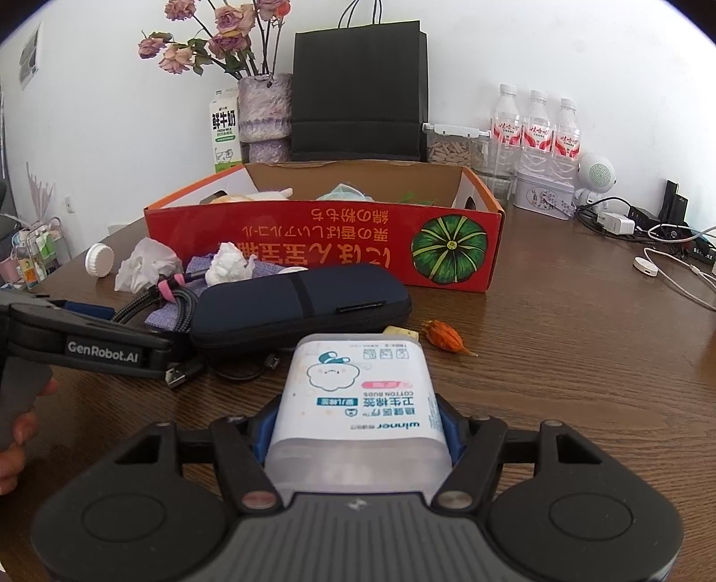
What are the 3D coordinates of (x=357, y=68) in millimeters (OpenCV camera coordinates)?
(-3, -457, 468)

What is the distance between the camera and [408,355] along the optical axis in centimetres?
12.9

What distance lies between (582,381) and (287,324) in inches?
7.50

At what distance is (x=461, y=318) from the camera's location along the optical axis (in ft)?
0.777

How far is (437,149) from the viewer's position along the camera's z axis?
51.7 centimetres

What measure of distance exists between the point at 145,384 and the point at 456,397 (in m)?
0.193

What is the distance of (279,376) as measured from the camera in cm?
19.1

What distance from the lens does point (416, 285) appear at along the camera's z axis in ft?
0.889

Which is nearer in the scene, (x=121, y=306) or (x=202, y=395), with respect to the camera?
(x=202, y=395)

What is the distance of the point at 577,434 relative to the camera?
0.246 feet

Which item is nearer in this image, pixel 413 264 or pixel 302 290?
pixel 302 290

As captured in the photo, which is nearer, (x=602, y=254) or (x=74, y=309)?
(x=74, y=309)

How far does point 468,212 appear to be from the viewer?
22.4cm

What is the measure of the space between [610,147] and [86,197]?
182.1cm

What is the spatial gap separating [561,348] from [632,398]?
6.7 centimetres

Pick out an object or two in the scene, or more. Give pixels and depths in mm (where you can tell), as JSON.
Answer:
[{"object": "white cotton-bud box", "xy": [358, 394]}, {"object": "black bag", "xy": [358, 90], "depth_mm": 493}, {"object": "orange dried pod", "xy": [445, 336], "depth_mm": 203}]

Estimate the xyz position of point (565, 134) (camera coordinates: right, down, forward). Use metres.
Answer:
(0.386, -0.355, 0.460)

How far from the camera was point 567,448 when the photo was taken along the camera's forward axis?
7.4 cm
